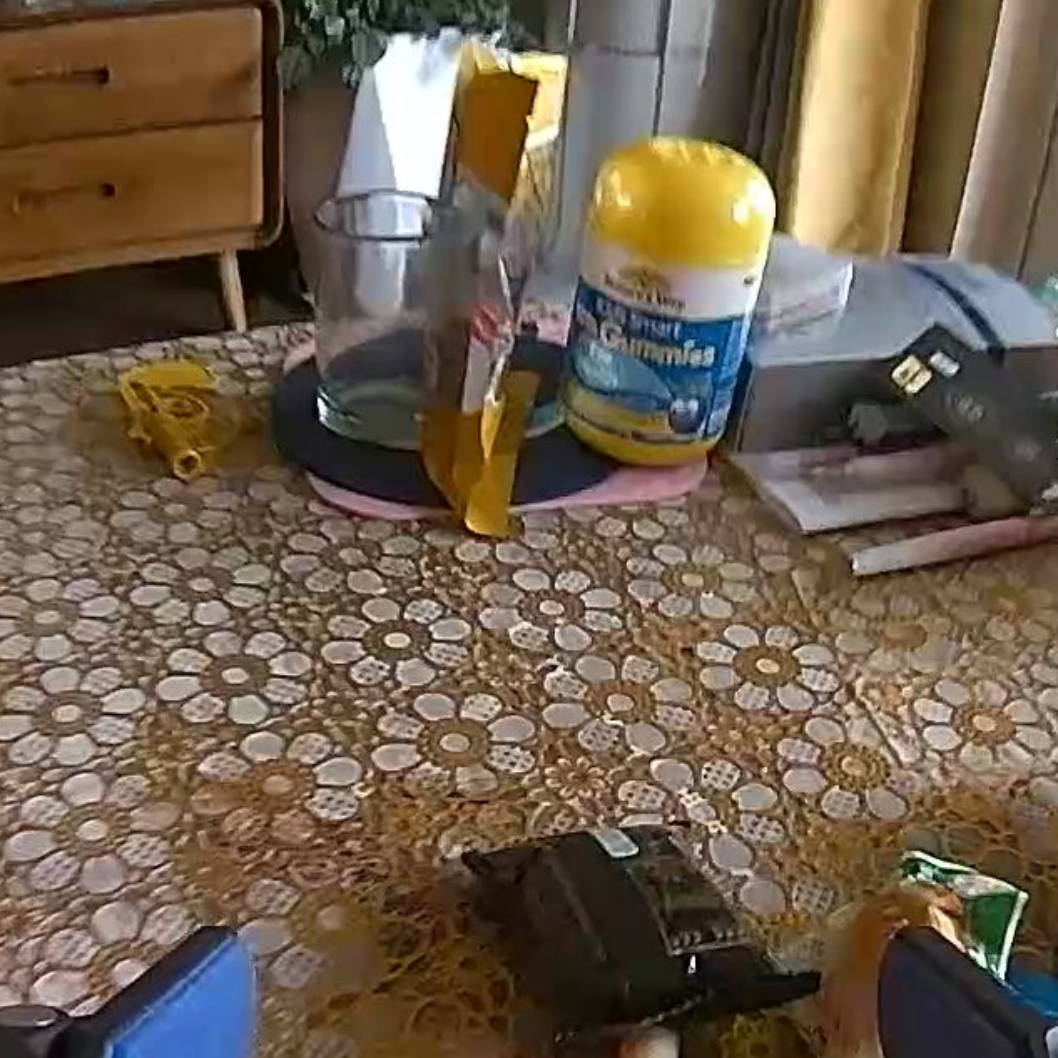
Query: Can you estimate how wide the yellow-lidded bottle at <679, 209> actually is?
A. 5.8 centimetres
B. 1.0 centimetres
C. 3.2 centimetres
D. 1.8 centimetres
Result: A.
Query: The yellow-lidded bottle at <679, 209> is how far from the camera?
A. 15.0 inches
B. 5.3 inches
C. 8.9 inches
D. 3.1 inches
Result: A.
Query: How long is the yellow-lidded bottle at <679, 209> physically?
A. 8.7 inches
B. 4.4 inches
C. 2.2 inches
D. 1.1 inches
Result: B.
